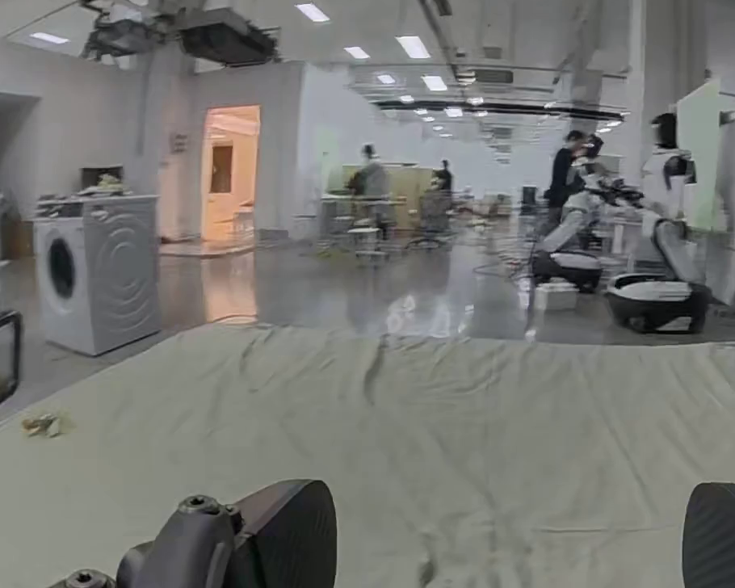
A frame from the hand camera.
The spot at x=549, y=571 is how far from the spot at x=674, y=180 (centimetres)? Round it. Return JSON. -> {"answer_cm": 296}
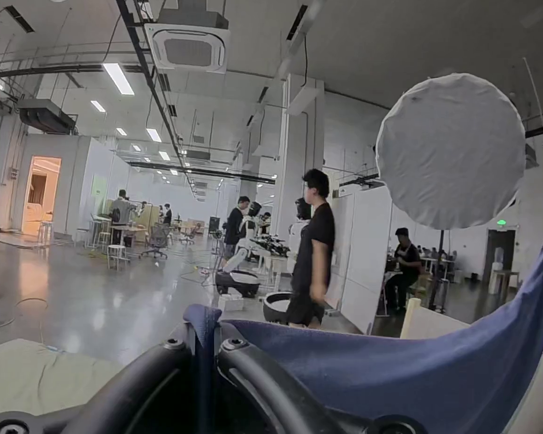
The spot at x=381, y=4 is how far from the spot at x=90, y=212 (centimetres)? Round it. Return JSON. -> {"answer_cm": 810}
